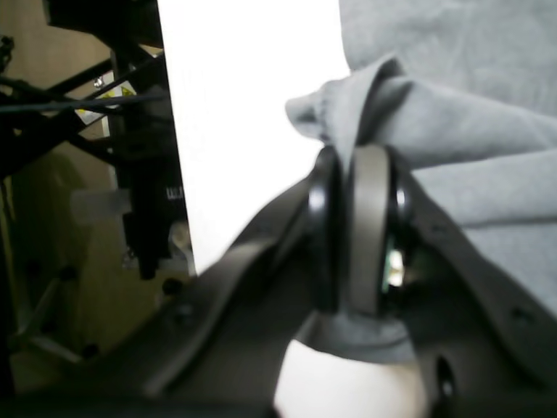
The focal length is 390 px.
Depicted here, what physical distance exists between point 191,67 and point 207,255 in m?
0.133

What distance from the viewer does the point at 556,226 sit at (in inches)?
5.22

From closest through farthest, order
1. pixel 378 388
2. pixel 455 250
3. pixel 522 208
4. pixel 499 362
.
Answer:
pixel 499 362, pixel 455 250, pixel 522 208, pixel 378 388

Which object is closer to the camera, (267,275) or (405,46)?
(267,275)

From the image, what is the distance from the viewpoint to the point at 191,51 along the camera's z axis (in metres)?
0.286

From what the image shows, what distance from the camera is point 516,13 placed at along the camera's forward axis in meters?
0.145

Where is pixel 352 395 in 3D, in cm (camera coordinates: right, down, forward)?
(4.3, 10.8, 22.9)

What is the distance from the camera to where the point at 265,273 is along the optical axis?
81mm

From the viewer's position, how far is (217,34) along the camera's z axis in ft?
0.870

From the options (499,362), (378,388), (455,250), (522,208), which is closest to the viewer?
(499,362)

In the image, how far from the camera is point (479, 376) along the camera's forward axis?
0.197 ft

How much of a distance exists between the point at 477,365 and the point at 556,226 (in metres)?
0.104

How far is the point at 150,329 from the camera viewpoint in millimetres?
68

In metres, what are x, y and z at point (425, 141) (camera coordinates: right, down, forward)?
(0.058, -0.027, 0.148)

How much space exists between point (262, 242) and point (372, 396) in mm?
176

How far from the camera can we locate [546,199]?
0.426 ft

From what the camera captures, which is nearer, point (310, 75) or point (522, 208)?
point (522, 208)

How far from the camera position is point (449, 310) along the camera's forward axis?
73 mm

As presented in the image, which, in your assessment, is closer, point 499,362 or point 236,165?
point 499,362

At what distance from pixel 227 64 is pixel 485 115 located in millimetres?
175

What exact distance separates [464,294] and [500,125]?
10.1cm

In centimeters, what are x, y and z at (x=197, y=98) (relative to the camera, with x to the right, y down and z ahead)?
(-5.4, -7.7, 28.8)

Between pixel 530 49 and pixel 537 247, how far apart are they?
0.083 meters
